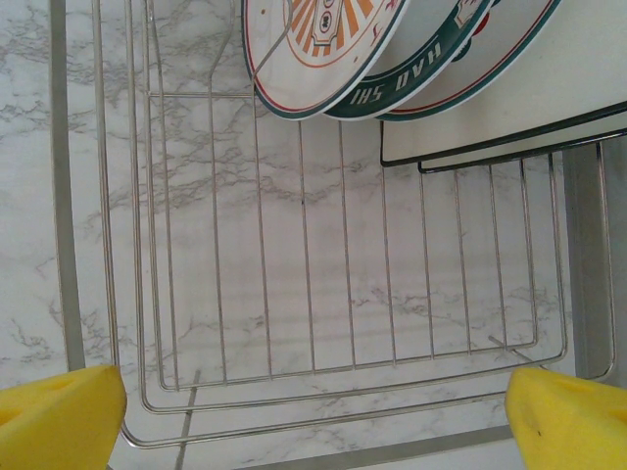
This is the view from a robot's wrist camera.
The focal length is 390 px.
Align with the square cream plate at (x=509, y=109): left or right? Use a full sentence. Relative to my fingers, the square cream plate at (x=509, y=109) is on my right.
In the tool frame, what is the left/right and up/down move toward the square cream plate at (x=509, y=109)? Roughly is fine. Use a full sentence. Aligning the claw with the square cream plate at (x=509, y=109) in the gripper frame takes 11 centimetres to the right and 5 centimetres up.
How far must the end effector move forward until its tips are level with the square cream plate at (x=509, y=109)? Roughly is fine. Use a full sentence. The gripper's remaining advance to be level with the square cream plate at (x=509, y=109) is 15 centimetres.
